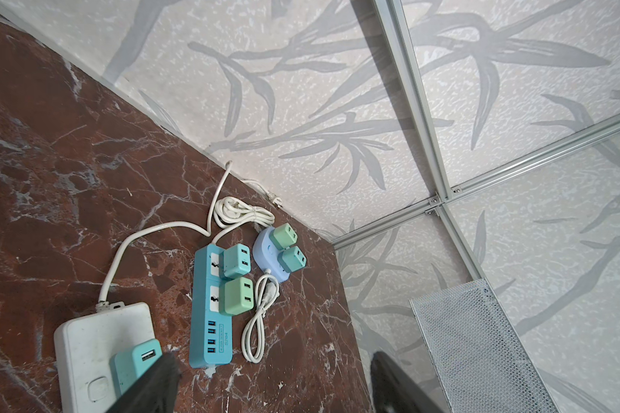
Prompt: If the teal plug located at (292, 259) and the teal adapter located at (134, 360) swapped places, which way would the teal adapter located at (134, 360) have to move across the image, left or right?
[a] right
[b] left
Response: [a]

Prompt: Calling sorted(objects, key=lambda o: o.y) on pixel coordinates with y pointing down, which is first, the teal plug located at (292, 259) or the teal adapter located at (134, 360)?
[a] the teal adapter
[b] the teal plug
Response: [b]

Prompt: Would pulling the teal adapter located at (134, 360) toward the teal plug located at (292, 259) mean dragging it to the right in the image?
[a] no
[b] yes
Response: [b]

